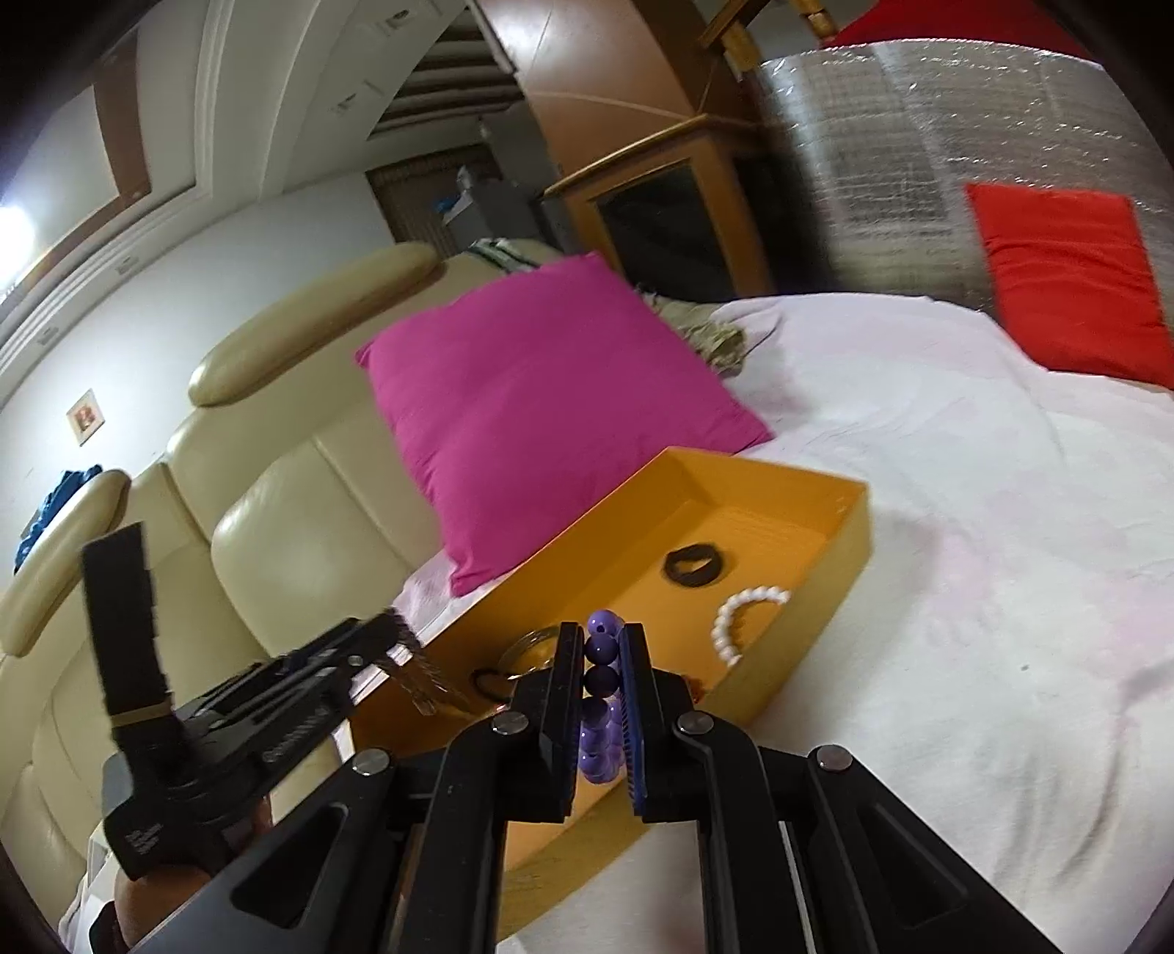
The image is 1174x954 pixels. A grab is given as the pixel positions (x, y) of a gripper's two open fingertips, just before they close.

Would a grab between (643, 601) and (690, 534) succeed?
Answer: No

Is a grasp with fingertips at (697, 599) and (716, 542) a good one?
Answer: Yes

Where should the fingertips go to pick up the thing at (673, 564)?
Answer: [[674, 606], [712, 535]]

